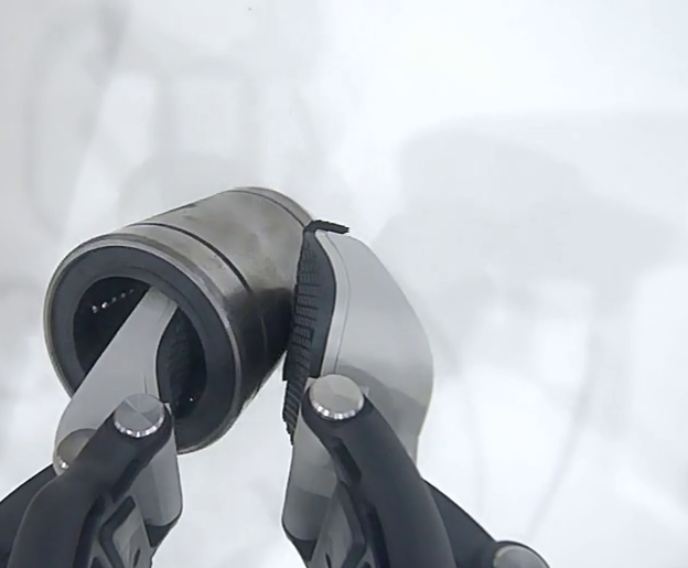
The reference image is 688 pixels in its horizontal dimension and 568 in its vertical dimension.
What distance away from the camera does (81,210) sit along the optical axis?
0.18m

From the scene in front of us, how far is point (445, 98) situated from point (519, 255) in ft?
0.15

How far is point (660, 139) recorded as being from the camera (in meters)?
0.14

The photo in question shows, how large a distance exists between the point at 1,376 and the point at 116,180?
0.390 ft

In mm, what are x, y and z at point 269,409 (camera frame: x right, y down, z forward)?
(-27, 47, 194)

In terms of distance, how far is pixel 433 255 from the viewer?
16.2 centimetres

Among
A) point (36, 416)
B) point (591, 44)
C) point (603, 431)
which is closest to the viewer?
point (591, 44)

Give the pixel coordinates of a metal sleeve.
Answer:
(189, 295)

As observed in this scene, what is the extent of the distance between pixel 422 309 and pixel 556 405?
4.5 cm

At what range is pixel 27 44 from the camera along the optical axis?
166 millimetres

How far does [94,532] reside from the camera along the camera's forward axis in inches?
2.68

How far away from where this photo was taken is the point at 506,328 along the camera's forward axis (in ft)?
0.54

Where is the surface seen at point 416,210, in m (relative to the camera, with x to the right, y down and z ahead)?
(0.020, -0.019, 0.159)

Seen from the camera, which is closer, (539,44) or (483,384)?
(539,44)

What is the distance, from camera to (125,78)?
16.3 cm

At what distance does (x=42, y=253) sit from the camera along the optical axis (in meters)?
0.20
